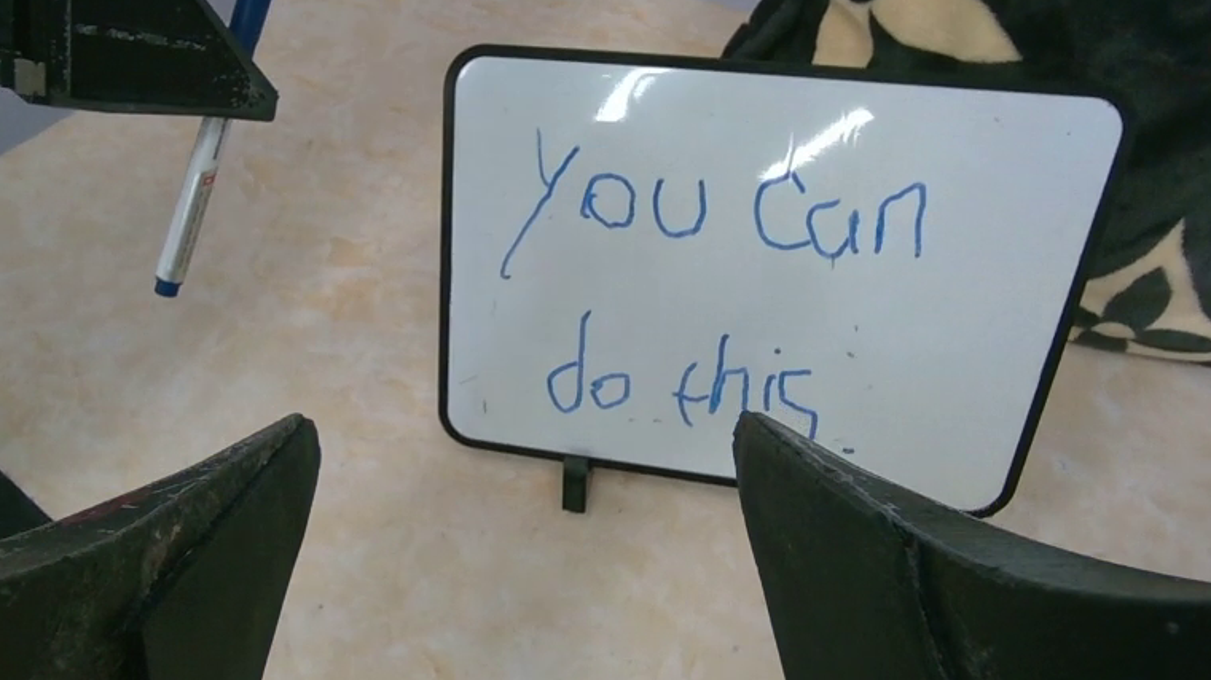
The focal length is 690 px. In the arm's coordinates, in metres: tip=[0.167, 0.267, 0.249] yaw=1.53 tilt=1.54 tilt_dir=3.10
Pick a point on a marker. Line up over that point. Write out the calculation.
Marker: pixel (242, 11)
Going straight down, the gripper lands at: (545, 677)
Gap right in the picture ≈ -0.108 m
Gap up in the picture ≈ 0.173 m
Picture right, in the arm's axes = (cos(yaw), sin(yaw)) = (cos(1.53), sin(1.53)) = (0.041, 0.999)
Picture up, in the arm's axes = (-sin(yaw), cos(yaw)) = (-0.999, 0.041)
Move = gap right × picture right + gap up × picture up = -0.108 × (0.041, 0.999) + 0.173 × (-0.999, 0.041) = (-0.177, -0.101) m
New position = tip + move = (0.167, 0.267) + (-0.177, -0.101) = (-0.010, 0.166) m
Length of the move = √((-0.177)² + (-0.101)²) = 0.204 m
Lined up to begin with (within 0.02 m)? 0.204 ≥ 0.02, so no
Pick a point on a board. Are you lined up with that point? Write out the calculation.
Board: pixel (781, 242)
Going straight down, the gripper lands at: (545, 677)
Gap right in the picture ≈ 0.113 m
Gap up in the picture ≈ 0.156 m
Picture right, in the arm's axes = (cos(yaw), sin(yaw)) = (cos(1.53), sin(1.53)) = (0.041, 0.999)
Picture up, in the arm's axes = (-sin(yaw), cos(yaw)) = (-0.999, 0.041)
Move = gap right × picture right + gap up × picture up = 0.113 × (0.041, 0.999) + 0.156 × (-0.999, 0.041) = (-0.151, 0.119) m
New position = tip + move = (0.167, 0.267) + (-0.151, 0.119) = (0.016, 0.386) m
Length of the move = √((-0.151)² + 0.119²) = 0.192 m
Lined up (within 0.02 m)? 0.192 ≥ 0.02, so no
